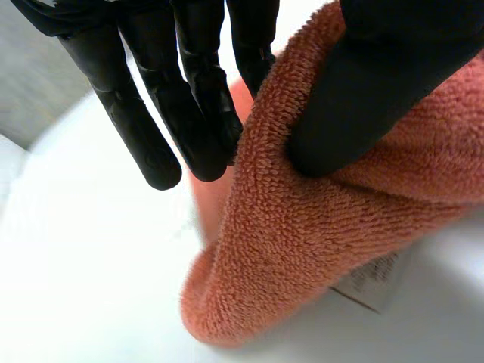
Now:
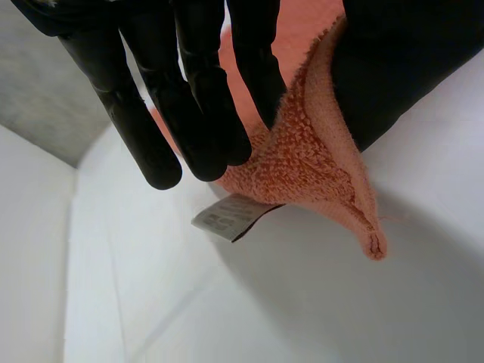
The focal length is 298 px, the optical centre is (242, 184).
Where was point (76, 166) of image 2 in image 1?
[27, 149]
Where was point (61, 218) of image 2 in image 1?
out of view
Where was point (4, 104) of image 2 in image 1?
out of view
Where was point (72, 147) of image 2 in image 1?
[27, 129]
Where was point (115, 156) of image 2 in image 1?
[60, 150]
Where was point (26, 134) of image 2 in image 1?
out of view
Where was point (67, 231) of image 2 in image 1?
[1, 215]
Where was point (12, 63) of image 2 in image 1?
out of view
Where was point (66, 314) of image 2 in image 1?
out of view
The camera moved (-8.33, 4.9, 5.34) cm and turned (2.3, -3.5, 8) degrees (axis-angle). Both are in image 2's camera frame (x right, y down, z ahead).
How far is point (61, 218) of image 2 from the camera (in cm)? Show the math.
Match in image 1: out of view, so can't triangulate
Estimated depth ≈ 43.9 cm
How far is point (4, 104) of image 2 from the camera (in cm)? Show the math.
Match in image 1: out of view, so can't triangulate
Estimated depth ≈ 54.4 cm
